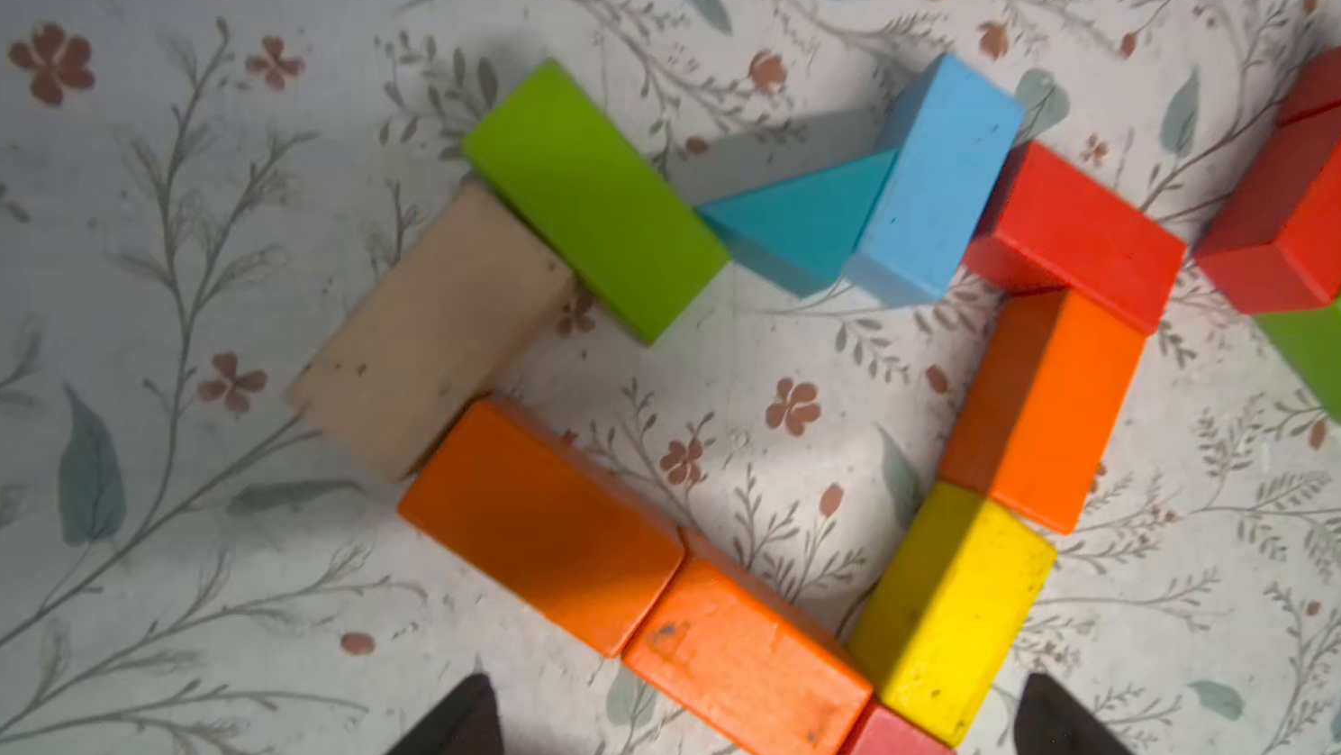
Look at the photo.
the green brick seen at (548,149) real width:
29mm.
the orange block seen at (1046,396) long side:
59mm.
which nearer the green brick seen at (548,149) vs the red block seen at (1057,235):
The green brick.
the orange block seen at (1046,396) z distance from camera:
166mm.
